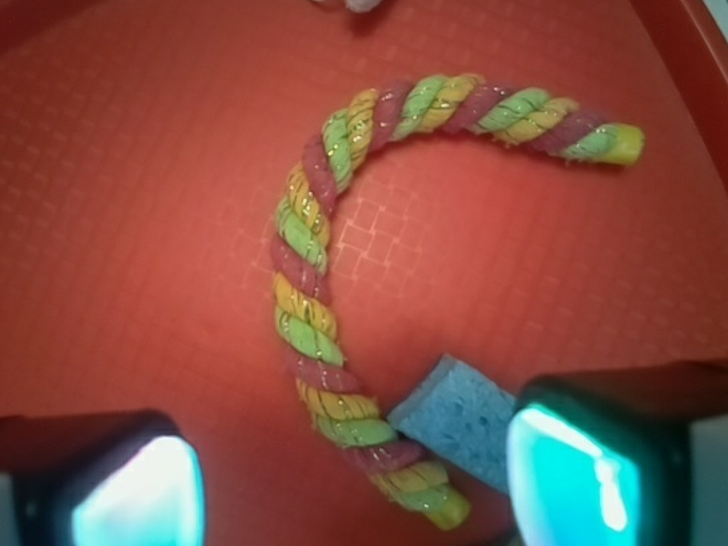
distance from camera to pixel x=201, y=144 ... 15cm
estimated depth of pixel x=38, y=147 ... 15cm
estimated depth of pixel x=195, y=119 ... 15cm
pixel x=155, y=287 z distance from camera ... 15cm
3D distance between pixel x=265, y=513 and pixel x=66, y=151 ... 15cm
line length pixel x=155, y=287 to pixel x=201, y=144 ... 5cm
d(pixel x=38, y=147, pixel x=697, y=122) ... 24cm
